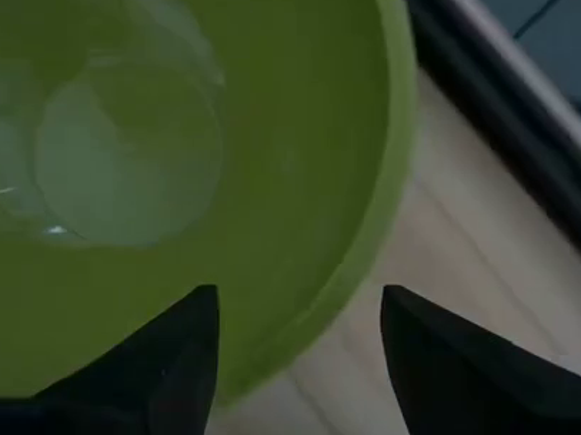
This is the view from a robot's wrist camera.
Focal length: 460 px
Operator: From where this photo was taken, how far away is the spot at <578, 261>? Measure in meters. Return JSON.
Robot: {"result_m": 0.216}
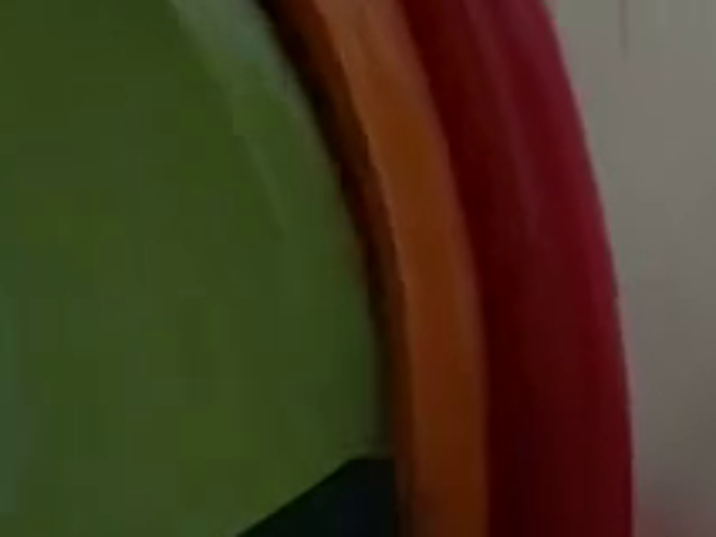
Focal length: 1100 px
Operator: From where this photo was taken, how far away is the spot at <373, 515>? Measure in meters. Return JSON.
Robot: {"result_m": 0.093}
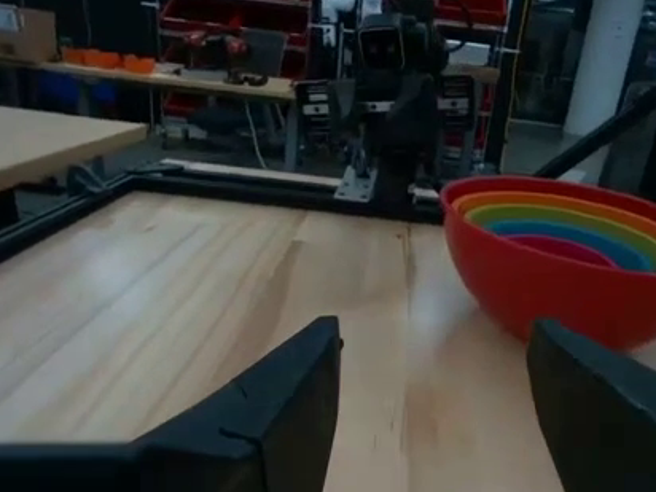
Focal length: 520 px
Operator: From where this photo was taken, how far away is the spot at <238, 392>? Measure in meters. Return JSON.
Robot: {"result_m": 0.072}
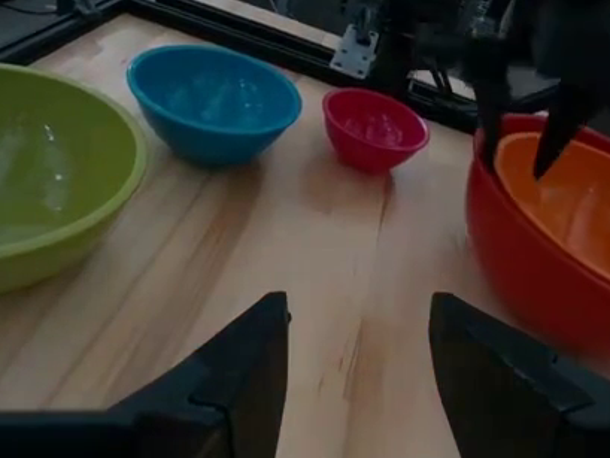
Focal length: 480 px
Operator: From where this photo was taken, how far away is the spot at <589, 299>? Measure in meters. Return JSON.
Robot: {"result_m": 0.300}
